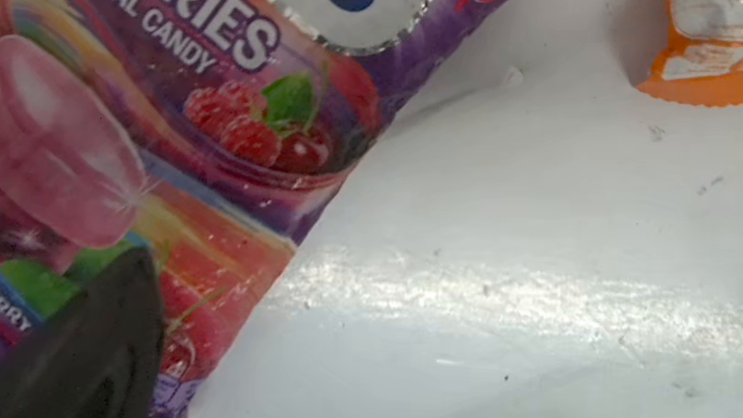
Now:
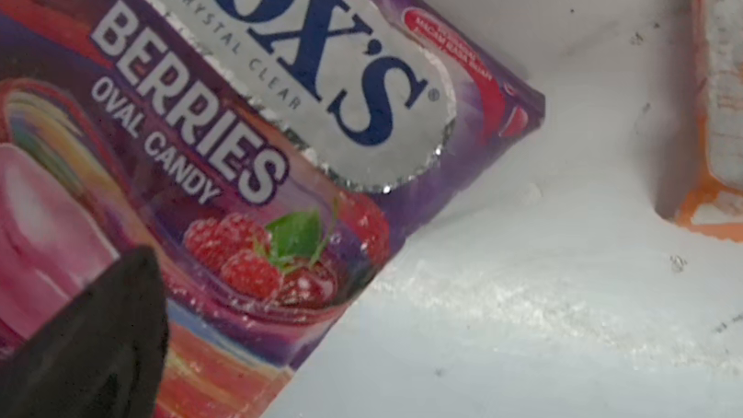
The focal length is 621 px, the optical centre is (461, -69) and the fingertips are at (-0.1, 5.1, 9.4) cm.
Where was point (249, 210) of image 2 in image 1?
[245, 76]
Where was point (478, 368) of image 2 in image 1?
[474, 245]
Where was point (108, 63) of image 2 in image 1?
out of view
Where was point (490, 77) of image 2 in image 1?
out of view
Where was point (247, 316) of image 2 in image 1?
[248, 180]
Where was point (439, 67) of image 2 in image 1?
out of view
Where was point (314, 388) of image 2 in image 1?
[316, 269]
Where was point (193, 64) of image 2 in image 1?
out of view
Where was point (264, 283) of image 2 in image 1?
[262, 146]
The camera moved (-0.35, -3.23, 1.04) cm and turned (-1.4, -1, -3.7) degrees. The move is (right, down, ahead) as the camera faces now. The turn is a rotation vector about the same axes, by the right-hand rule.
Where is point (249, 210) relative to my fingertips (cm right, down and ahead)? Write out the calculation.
Same point in image 1: (245, 76)
Lens distortion: small
Without the rotation = (245, 76) rotated by (1.4, 1, 3.7) degrees = (250, 46)
Disparity in y = 46 − 210 = -164 px
Pixels from centre = 46 − (-69) = 115 px
Depth = (focal length × move down − pixels from centre × move ahead) / disparity = (621 × (-3.23) − 115 × 1.04) / (-164) = (-2005.83 − 119.6) / (-164) = -2125.43 / (-164) = 13.0 cm
Right of the camera ≈ -4.4 cm
Down from the camera ≈ 5.5 cm
From the fingertips = (right, down, depth) − fingertips = (-4.4, 5.5, 13.0) − (-0.1, 5.1, 9.4) = (-4.3, 0.4, 3.6) cm
If I closed now, would that point be between the fingertips? no
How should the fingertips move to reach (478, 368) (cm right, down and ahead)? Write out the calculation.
Same point in image 1: (474, 245)
Lens distortion: small
Without the rotation = (474, 245) rotated by (1.4, 1, 3.7) degrees = (465, 227)
Disparity in y = 227 − 368 = -141 px
Pixels from centre = 227 − (-69) = 296 px
Depth = (focal length × move down − pixels from centre × move ahead) / disparity = (621 × (-3.23) − 296 × 1.04) / (-141) = (-2005.83 − 307.84) / (-141) = -2313.67 / (-141) = 16.4 cm
Right of the camera ≈ 0.5 cm
Down from the camera ≈ 10.8 cm
From the fingertips = (right, down, depth) − fingertips = (0.5, 10.8, 16.4) − (-0.1, 5.1, 9.4) = (0.6, 5.7, 7.0) cm
If I closed now, would that point be between the fingertips? no
